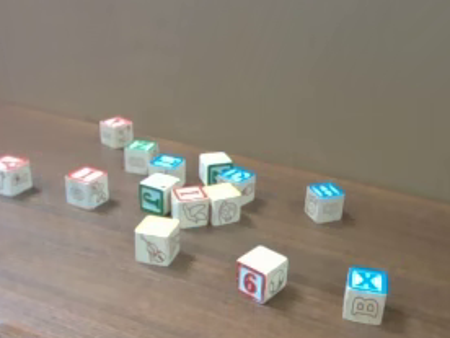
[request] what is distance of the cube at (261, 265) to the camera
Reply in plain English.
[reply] The cube at (261, 265) appears at a camera distance of 16.2 inches.
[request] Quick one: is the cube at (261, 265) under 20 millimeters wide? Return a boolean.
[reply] False
